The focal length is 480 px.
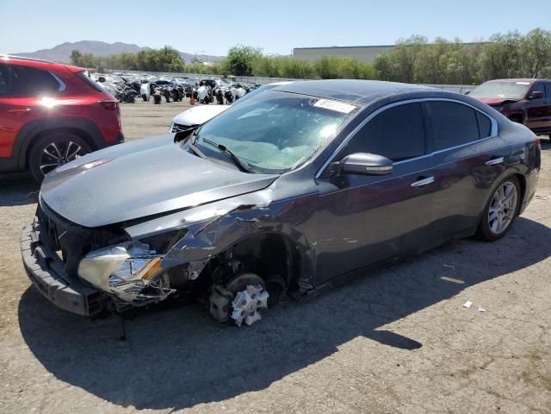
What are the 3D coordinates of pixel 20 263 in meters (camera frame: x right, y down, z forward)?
(-2.21, 0.49, 4.15)

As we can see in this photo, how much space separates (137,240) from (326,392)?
4.51 feet

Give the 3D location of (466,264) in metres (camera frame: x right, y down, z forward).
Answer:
(1.82, 0.55, 4.57)

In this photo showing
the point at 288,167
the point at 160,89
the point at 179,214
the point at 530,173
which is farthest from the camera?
the point at 160,89

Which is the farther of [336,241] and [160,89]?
[160,89]

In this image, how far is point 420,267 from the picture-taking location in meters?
4.44

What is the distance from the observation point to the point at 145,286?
2.74 meters

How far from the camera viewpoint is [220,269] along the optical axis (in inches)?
126

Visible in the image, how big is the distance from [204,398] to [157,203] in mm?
1159

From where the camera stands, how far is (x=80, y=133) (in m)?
6.55

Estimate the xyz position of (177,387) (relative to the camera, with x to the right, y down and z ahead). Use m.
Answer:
(-0.55, 1.01, 2.69)

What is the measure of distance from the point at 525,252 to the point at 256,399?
361 cm

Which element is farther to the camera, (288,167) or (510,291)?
(510,291)

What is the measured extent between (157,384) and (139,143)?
97.3 inches

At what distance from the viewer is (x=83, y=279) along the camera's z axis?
2822 millimetres

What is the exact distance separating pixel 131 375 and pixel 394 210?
7.47 feet

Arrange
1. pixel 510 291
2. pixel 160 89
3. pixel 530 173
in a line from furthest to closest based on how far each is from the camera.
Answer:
pixel 160 89, pixel 530 173, pixel 510 291

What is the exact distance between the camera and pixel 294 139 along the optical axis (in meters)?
3.63

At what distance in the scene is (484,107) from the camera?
15.9ft

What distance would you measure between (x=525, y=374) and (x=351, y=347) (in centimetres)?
108

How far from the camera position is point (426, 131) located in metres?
4.12

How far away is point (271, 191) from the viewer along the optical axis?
3166mm
